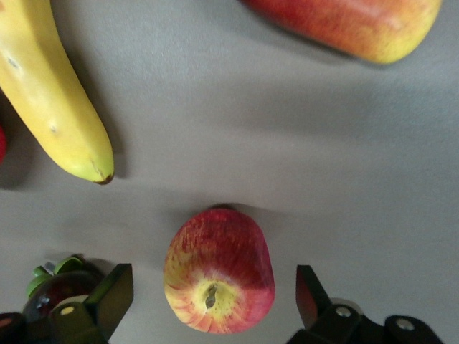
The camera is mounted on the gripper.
Input: The apple @ (219,271) is how far from the camera? Round it.
Output: 0.15 m.
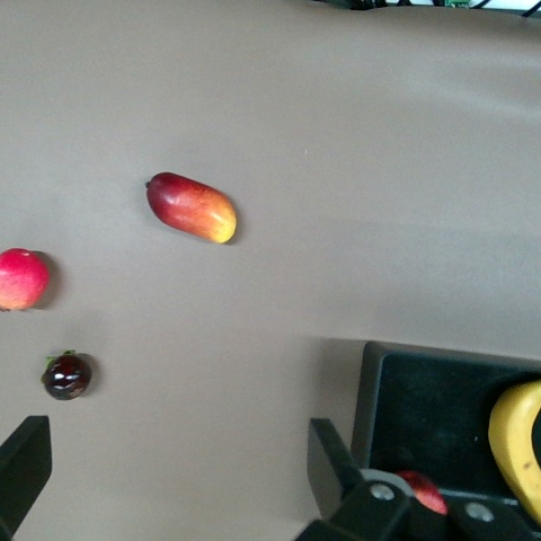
Input: The round fruit @ (16,280) is how far from the camera? Round it.
Output: 0.54 m.
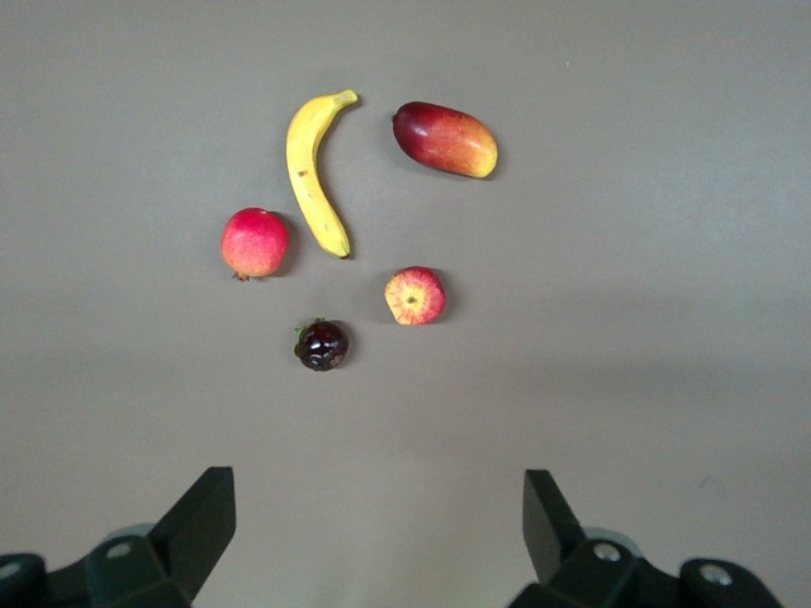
Input: The small dark fruit @ (323,343) is how far from the camera? Round it.
Output: 0.57 m.
